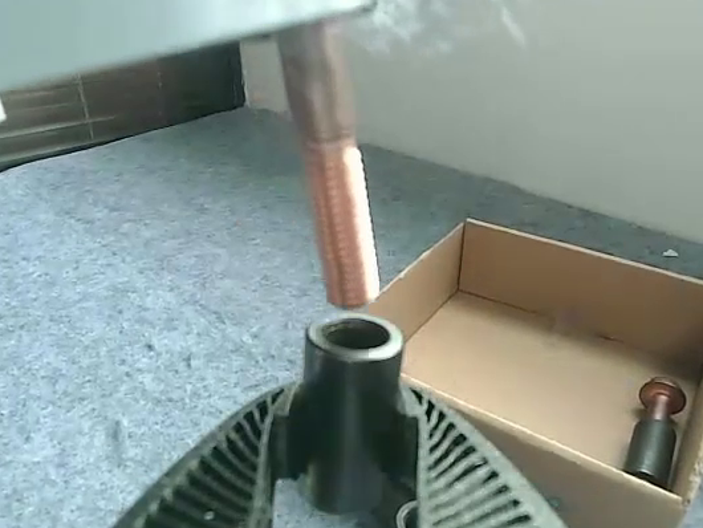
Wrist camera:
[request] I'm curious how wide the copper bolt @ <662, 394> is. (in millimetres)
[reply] About 18 mm.
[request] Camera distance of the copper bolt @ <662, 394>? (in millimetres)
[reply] 285 mm.
